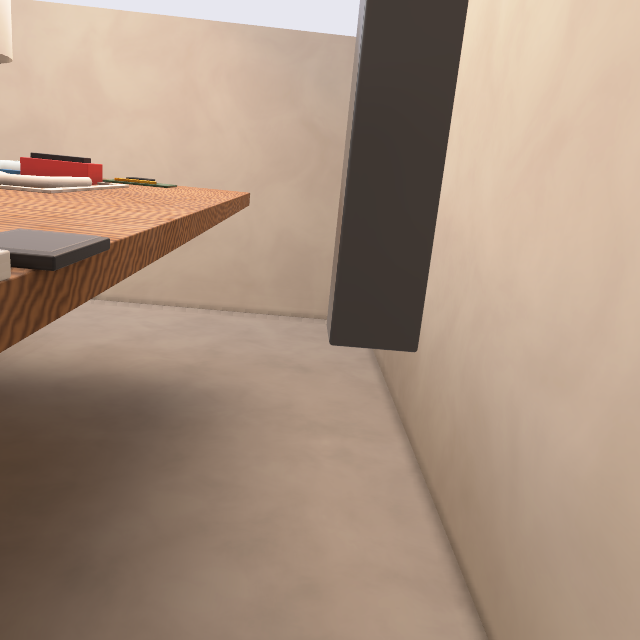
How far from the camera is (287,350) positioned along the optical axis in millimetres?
2795

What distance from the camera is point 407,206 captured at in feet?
0.97

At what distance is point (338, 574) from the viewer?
125.4 centimetres

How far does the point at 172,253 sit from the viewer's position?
3342 mm

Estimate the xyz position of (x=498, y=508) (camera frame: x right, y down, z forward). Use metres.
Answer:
(0.353, 0.373, 1.118)

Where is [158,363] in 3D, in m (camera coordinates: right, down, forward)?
(-0.698, 0.188, 2.440)

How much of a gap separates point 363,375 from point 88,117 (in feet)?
6.92

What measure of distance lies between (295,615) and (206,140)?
105.47 inches

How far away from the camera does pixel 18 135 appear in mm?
3152

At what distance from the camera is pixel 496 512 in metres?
1.13

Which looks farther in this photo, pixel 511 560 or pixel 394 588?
pixel 394 588

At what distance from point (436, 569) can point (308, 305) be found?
226.9cm

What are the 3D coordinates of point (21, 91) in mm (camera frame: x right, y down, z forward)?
(-1637, -1253, 3096)

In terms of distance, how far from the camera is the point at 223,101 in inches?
123.61

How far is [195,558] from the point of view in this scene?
1260 mm

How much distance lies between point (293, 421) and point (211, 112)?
1972 mm

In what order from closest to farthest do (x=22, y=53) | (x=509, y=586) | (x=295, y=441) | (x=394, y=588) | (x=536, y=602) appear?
1. (x=536, y=602)
2. (x=509, y=586)
3. (x=394, y=588)
4. (x=295, y=441)
5. (x=22, y=53)

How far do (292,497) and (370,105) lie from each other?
4.552 ft

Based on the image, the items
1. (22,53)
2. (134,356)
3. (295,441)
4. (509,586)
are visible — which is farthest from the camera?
(22,53)

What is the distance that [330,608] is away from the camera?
3.783 feet

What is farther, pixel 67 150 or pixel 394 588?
pixel 67 150

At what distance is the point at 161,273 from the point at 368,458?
6.737 ft

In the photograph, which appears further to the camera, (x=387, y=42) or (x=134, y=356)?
(x=134, y=356)
